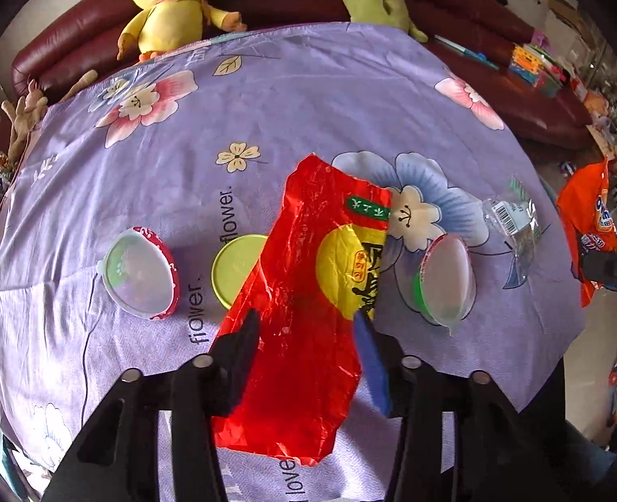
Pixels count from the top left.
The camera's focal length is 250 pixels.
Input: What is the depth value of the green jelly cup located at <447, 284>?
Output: 15.0 centimeters
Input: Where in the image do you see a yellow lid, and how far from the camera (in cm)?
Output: <239, 271>, 15.6 centimeters
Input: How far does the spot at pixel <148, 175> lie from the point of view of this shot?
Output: 20.0 centimeters
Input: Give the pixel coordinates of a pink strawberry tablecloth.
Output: Pink strawberry tablecloth not found
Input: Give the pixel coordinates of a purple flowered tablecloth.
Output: <312, 113>
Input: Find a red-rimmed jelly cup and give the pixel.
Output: <140, 272>
